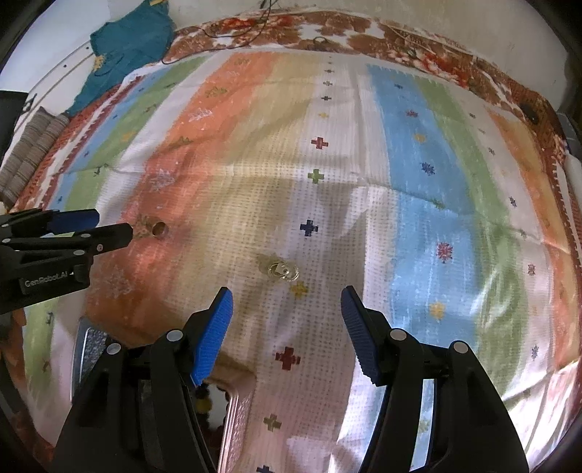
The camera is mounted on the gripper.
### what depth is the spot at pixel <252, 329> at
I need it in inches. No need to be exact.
7

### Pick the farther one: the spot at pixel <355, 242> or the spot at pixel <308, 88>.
spot at pixel <308, 88>

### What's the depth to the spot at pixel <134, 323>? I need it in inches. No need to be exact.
7

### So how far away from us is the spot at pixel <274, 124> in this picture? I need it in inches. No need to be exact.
11

